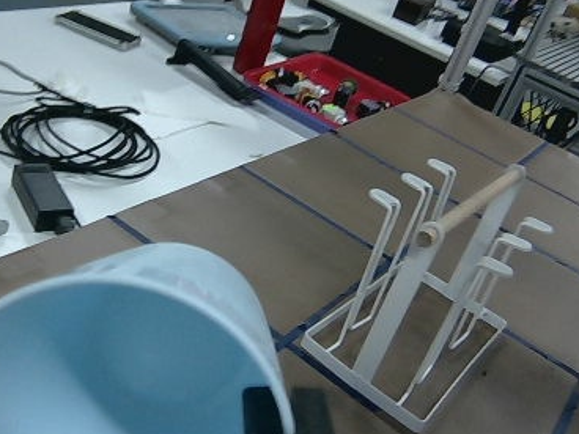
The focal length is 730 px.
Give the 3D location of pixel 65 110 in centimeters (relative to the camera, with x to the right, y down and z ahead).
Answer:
(-36.3, -17.2, 115.0)

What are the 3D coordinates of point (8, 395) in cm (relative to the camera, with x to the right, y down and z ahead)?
(-7.0, 4.4, 18.0)

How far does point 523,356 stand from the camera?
2.698 ft

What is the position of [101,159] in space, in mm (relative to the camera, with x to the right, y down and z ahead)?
(-275, -84, 1047)

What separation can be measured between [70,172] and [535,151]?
0.971 m

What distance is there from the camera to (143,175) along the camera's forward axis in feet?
3.458

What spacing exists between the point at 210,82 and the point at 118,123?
14.75 inches

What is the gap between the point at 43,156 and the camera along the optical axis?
1003 millimetres

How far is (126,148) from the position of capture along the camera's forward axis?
3.645 feet

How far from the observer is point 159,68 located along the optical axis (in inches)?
59.28

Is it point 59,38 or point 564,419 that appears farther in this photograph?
point 59,38

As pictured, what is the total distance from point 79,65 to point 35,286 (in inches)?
51.86

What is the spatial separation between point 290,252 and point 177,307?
65.3cm

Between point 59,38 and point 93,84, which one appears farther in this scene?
point 59,38

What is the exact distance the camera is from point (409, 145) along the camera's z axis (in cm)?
133.4

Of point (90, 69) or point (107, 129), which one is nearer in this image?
point (107, 129)

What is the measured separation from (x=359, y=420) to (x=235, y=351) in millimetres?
473

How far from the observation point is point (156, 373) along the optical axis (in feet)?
0.693

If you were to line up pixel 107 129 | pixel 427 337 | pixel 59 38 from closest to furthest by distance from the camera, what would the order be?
1. pixel 427 337
2. pixel 107 129
3. pixel 59 38

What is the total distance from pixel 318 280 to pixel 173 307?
0.617 meters

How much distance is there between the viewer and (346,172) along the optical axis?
1144 millimetres

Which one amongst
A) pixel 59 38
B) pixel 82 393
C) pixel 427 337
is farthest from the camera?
pixel 59 38

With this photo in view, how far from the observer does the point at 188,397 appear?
8.25 inches
